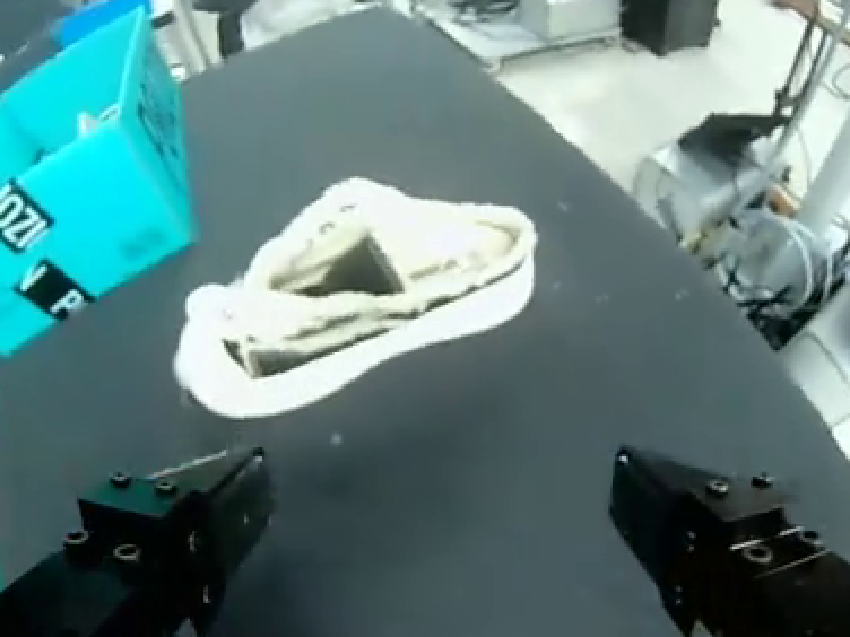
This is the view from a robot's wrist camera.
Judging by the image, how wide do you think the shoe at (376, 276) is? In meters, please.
0.115m
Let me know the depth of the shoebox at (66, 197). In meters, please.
0.306m
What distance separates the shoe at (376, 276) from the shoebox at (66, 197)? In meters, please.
0.281m
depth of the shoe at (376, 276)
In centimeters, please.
30.0cm
